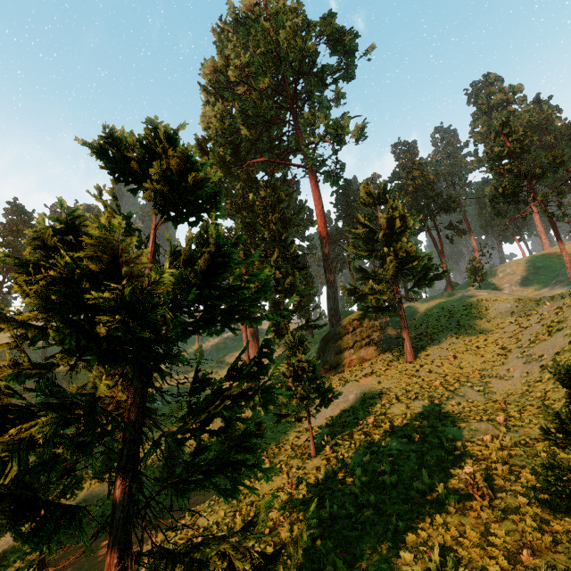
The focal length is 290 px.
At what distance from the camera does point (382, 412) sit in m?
15.9

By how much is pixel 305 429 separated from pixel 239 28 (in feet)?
172

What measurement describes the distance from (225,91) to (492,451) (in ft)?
134

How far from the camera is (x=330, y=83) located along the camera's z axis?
36.8 m

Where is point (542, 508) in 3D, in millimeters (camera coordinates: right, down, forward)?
(6082, 5281, 6746)

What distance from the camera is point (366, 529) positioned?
299 inches

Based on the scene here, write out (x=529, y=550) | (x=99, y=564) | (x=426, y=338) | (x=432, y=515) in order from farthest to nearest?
(x=426, y=338), (x=99, y=564), (x=432, y=515), (x=529, y=550)

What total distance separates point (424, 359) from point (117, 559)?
76.7 ft

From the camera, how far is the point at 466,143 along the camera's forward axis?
63.3 meters

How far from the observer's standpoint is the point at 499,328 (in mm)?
24453

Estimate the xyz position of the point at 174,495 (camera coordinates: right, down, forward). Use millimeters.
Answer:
(-2070, 3915, 5320)

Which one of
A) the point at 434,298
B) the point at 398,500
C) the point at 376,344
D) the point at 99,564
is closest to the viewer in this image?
the point at 398,500

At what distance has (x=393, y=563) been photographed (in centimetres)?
639

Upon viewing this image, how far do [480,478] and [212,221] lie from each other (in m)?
9.11

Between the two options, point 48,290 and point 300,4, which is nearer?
point 48,290

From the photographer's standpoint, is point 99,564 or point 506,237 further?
point 506,237

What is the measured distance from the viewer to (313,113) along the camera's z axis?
1310 inches

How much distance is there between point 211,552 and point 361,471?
7.96 metres

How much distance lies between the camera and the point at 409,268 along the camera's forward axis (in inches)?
921

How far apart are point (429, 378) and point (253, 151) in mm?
36704

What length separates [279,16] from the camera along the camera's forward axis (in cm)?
3997

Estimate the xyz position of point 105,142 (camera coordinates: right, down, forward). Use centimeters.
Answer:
(-365, -290, 579)

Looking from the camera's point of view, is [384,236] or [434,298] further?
[434,298]
